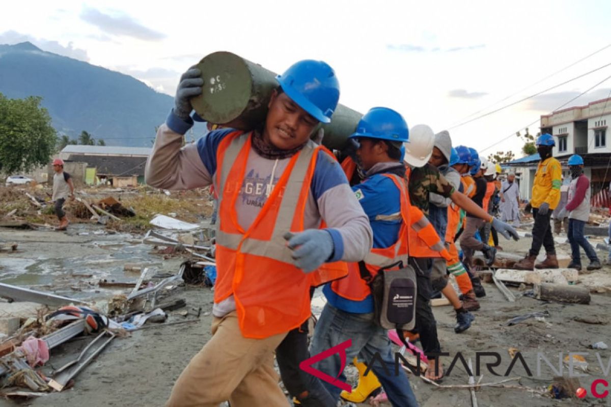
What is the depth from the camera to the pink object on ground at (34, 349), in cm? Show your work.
Edges: (27, 338), (45, 363)
Real span across the view ≈ 25.0 cm
Span in the image = sqrt((45 - 27)^2 + (363 - 338)^2) = 31 px
Focal length ≈ 480 px
Depth = focal length * real span / span in the image = 480 * 25.0 / 31 = 387.1 cm
